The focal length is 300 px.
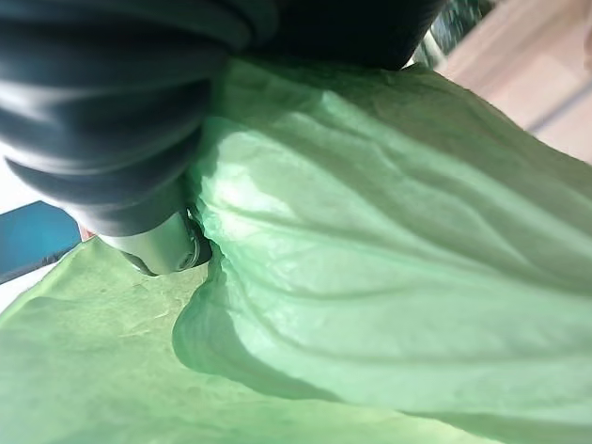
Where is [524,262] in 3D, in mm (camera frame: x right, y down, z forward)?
(75, 14, 101)

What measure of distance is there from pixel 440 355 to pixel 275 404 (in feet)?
0.19

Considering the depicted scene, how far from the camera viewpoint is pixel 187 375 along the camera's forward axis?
5.54 inches

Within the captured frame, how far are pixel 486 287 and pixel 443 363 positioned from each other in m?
0.03

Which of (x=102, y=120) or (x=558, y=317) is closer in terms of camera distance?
(x=102, y=120)

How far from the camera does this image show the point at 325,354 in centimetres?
8.7

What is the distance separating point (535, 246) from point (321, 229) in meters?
0.08

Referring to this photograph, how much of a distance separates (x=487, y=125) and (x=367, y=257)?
75 mm

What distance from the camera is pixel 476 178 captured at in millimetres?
101

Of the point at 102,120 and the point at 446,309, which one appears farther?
the point at 446,309

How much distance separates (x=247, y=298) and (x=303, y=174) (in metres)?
0.04

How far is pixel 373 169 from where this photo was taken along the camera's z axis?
83 millimetres

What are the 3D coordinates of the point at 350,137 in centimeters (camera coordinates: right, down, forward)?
(1.5, -2.4, 8.7)

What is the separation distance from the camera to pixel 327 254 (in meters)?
0.08

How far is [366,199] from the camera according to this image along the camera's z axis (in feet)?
0.27

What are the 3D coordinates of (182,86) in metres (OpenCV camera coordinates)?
(-0.025, -0.030, 0.066)

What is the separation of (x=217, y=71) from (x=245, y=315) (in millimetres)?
68

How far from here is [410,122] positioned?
0.304ft

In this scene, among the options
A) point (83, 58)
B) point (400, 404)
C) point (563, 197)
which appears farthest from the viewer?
point (563, 197)

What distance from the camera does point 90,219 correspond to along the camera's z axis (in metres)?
0.07

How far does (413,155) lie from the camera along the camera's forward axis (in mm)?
88

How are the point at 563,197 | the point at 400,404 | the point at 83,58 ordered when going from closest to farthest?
the point at 83,58 < the point at 400,404 < the point at 563,197
